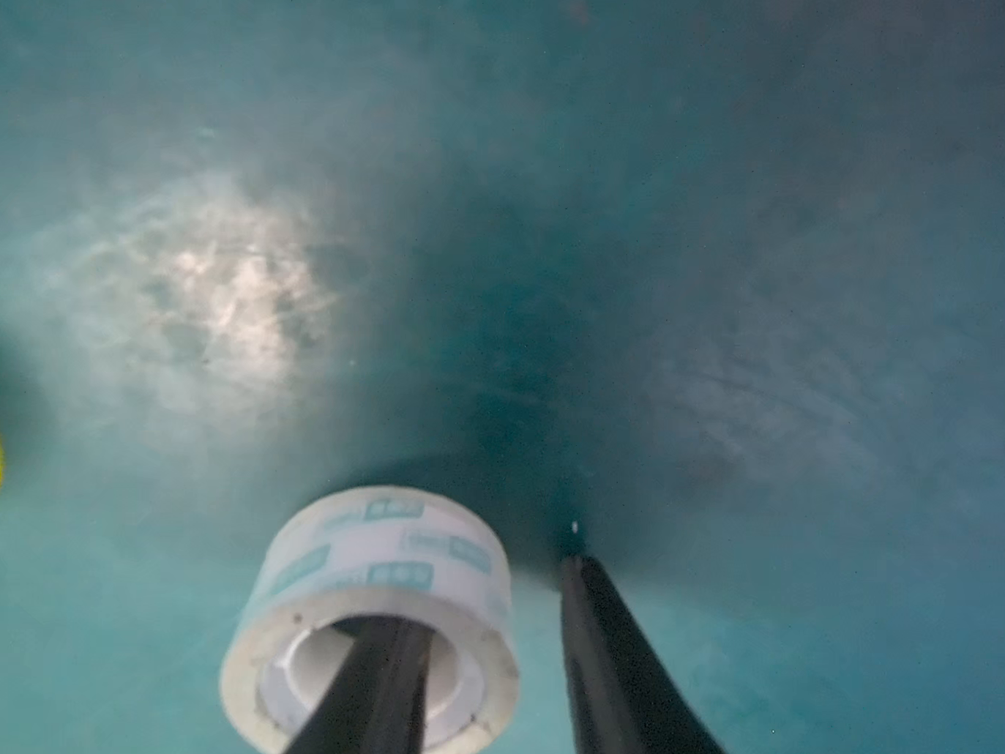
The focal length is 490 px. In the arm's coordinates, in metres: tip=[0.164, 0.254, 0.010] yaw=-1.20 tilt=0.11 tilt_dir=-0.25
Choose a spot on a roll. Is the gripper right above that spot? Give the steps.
Roll: at (397, 551)
Going straight down, the gripper lands at: (487, 610)
Gap right in the picture ≈ -0.014 m
Gap up in the picture ≈ 0.024 m
Picture right, in the arm's axes = (cos(yaw), sin(yaw)) = (cos(-1.20), sin(-1.20)) = (0.362, -0.932)
Picture up, in the arm's axes = (-sin(yaw), cos(yaw)) = (0.932, 0.362)
Move = gap right · picture right + gap up · picture up = -0.014 · (0.362, -0.932) + 0.024 · (0.932, 0.362) = (0.017, 0.022) m
Target = tip + move = (0.164, 0.254) + (0.017, 0.022) = (0.181, 0.276) m
Distance to move = √(0.017² + 0.022²) = 0.028 m
Lined up (within 0.02 m)? 0.028 ≥ 0.02, so no
